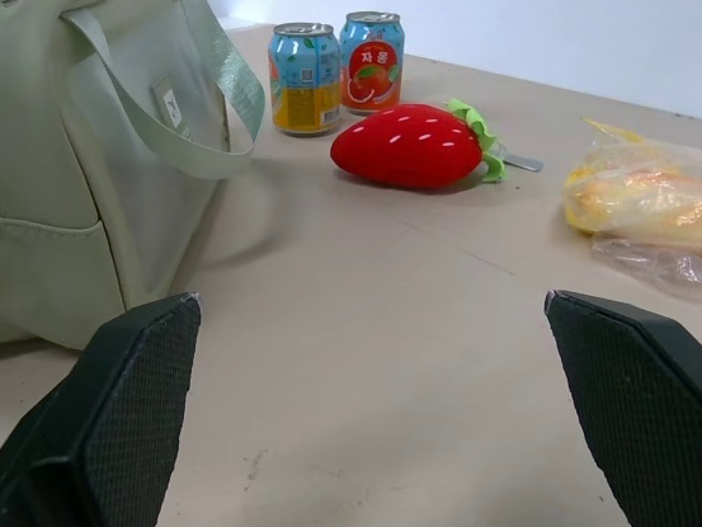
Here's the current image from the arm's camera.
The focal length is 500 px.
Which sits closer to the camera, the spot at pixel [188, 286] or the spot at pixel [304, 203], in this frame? the spot at pixel [188, 286]
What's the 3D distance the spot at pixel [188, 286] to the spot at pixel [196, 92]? 12.2 centimetres
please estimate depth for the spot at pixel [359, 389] 20.4 centimetres
